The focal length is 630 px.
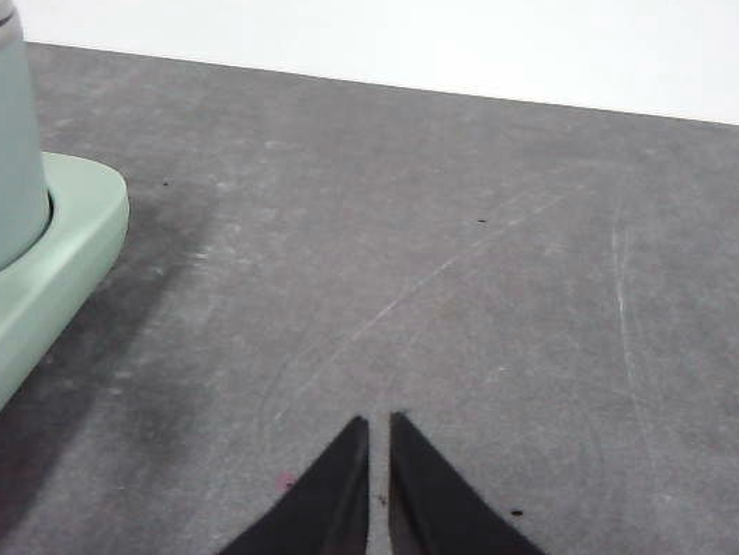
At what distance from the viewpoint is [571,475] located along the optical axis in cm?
26.4

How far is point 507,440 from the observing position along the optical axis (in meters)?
0.277

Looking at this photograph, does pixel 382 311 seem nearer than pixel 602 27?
Yes

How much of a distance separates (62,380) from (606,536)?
0.235 metres

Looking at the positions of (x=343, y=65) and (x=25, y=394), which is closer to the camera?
(x=25, y=394)

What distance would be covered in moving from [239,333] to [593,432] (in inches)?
6.92

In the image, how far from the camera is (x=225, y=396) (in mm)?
282

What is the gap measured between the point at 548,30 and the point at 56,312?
54.8cm

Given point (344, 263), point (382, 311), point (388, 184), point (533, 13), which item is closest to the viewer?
point (382, 311)

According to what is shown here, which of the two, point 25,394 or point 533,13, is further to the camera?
point 533,13

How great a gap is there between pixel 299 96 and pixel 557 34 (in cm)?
26.3

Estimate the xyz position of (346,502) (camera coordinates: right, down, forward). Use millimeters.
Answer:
(-3, 31, 88)

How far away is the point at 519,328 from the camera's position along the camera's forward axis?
34.6cm

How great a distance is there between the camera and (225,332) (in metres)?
0.319

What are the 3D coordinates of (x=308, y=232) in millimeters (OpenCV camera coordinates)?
(-40, -29, 410)

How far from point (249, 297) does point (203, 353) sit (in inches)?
1.99

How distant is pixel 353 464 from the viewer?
0.099m

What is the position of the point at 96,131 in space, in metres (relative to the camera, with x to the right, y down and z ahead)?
(-0.217, -0.116, 0.510)

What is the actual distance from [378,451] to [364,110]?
0.424 m

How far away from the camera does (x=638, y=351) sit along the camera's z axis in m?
0.340

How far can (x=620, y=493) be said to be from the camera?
0.848 ft

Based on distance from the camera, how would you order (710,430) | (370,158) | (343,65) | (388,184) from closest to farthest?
(710,430), (388,184), (370,158), (343,65)

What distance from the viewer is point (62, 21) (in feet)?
2.210
